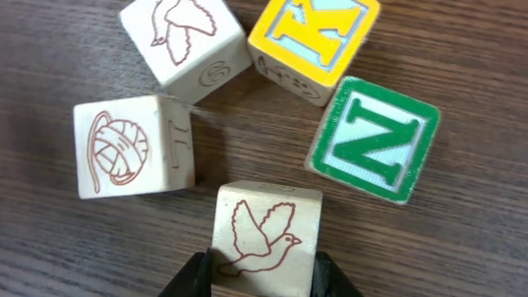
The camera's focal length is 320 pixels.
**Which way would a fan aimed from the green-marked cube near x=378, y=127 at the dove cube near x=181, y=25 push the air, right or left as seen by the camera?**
left

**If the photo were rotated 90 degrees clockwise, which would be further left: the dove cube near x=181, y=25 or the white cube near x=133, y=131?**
the white cube

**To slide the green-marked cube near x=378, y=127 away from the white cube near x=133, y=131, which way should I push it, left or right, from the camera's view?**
right

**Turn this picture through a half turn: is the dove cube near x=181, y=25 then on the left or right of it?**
right

